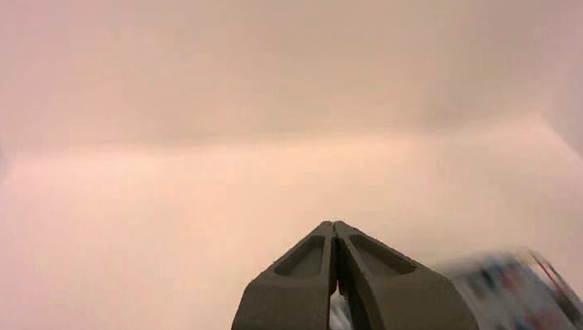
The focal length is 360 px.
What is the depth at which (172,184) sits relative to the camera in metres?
0.617

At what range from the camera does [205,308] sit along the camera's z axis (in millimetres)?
465

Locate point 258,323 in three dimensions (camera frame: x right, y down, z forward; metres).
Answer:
(-0.006, 0.032, 0.070)

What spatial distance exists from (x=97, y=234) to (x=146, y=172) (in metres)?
0.135

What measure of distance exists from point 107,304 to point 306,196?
32.9cm

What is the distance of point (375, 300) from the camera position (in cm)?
8.2

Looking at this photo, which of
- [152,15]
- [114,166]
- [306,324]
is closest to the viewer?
[306,324]

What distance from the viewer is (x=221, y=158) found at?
0.662 meters

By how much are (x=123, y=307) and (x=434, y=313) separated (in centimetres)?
48.3

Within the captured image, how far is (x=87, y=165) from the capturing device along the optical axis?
2.043 feet

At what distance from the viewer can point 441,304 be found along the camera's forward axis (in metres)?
0.075

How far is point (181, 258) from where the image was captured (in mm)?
516

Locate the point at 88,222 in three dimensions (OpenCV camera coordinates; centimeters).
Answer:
(-30.5, 8.8, 54.9)

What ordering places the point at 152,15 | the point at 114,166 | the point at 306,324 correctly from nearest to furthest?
the point at 306,324 → the point at 152,15 → the point at 114,166

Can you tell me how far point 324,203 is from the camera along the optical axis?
610mm

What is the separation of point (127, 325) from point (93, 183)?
0.872 feet

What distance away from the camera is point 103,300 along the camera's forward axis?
465mm

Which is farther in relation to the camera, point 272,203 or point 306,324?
point 272,203

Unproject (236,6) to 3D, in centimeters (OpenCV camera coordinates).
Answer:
(-7.5, -21.9, 49.8)

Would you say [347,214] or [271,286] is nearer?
[271,286]

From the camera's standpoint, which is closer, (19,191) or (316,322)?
(316,322)

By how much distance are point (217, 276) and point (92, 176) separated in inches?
11.60

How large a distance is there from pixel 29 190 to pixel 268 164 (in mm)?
388
